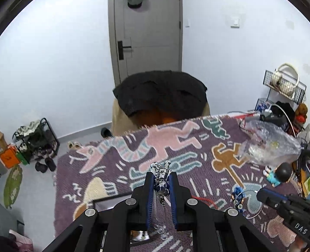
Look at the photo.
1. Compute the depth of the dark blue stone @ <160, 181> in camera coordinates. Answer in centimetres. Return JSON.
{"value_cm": 12.0}
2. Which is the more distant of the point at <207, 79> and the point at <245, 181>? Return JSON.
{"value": "point at <207, 79>"}
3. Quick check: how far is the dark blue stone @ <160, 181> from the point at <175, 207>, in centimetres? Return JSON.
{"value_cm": 4.9}
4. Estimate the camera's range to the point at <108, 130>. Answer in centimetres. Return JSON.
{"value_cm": 165.3}
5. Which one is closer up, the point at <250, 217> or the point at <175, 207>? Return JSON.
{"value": "point at <175, 207>"}
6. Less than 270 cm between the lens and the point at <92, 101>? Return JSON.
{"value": true}
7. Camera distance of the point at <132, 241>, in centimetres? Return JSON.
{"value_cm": 20.0}
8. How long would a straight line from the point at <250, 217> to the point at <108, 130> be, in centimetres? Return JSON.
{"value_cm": 168.2}
